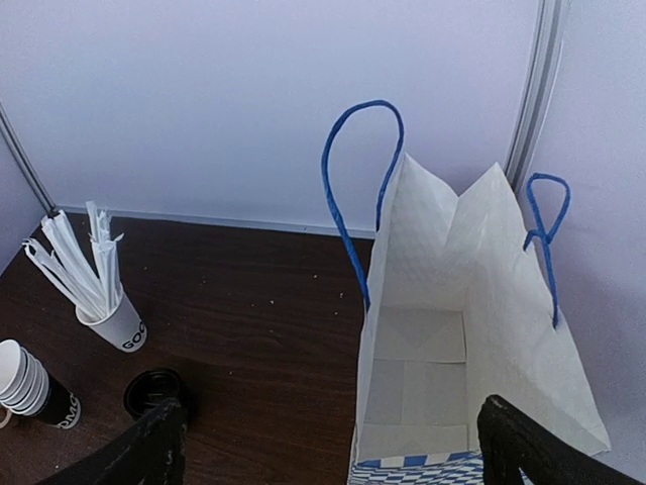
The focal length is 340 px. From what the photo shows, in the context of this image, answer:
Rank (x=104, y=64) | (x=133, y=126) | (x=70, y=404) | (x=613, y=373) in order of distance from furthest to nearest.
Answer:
(x=133, y=126) > (x=104, y=64) > (x=70, y=404) > (x=613, y=373)

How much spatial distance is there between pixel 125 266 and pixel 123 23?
46.6 cm

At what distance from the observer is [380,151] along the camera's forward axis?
536mm

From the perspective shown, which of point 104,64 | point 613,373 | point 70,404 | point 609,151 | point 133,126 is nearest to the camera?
point 613,373

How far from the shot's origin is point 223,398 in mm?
432

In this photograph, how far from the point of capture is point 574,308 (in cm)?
30.6

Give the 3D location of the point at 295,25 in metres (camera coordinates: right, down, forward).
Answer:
(-0.046, -0.298, 0.413)

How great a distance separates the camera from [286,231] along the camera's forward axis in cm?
66.4

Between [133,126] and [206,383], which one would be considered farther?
[133,126]

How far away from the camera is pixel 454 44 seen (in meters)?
0.39

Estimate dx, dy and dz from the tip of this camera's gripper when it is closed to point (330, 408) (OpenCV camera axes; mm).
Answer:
(2, 170, 328)

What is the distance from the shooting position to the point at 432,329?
48.4 centimetres

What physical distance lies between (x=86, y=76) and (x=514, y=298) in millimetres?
781

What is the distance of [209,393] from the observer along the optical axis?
438 mm

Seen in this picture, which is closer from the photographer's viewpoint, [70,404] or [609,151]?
[609,151]

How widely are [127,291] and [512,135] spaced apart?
2.371 ft

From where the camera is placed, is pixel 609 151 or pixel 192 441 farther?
pixel 192 441

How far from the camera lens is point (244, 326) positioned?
20.39 inches

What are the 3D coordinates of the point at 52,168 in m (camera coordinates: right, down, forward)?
(-0.748, -0.195, 0.710)

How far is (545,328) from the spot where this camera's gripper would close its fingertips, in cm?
19.8

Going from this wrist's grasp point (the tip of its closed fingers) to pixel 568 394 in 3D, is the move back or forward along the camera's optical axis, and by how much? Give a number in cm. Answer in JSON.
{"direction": "forward", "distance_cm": 7.5}

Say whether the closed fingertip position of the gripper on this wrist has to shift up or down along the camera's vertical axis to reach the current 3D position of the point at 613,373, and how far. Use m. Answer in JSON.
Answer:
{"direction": "down", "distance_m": 0.067}

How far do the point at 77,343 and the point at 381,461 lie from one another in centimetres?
60.0

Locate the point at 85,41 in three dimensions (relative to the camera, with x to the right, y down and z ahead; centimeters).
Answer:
(-45.3, -36.9, 45.3)

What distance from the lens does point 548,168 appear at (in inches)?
15.10

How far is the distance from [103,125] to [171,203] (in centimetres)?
23.6

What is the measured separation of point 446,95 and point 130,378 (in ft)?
2.11
